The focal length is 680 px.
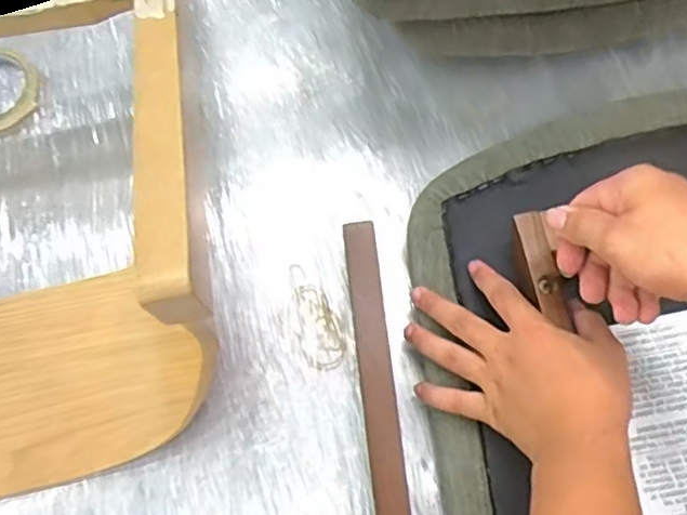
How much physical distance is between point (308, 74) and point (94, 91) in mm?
230

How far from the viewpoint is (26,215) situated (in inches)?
26.90

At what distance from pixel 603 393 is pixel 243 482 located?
1.004 feet

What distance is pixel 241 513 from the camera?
57.5 centimetres

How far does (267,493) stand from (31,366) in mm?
235

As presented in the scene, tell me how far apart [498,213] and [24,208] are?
0.47m

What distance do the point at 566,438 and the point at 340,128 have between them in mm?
370

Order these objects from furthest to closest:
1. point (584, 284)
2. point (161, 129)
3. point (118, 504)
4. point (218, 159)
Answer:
point (218, 159) > point (118, 504) > point (584, 284) > point (161, 129)

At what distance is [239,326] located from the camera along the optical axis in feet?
2.03

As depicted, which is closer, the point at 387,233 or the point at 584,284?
the point at 584,284

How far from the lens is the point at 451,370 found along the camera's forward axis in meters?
0.55

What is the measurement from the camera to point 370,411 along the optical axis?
1.779 ft

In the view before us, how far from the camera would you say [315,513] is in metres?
0.57

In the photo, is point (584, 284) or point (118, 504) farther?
point (118, 504)

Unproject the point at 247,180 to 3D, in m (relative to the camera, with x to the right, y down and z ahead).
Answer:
(-0.094, -0.076, 0.662)

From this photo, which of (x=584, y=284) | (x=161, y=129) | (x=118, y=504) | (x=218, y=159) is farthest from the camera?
(x=218, y=159)

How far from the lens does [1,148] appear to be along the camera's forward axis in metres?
0.70

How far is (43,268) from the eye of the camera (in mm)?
663

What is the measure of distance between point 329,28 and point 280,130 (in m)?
0.13

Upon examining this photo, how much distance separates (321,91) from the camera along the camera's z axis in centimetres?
68.8

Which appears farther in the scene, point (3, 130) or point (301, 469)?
point (3, 130)

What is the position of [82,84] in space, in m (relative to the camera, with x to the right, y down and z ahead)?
(-0.276, -0.183, 0.716)

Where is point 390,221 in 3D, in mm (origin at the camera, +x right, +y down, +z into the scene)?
(45, -35, 651)
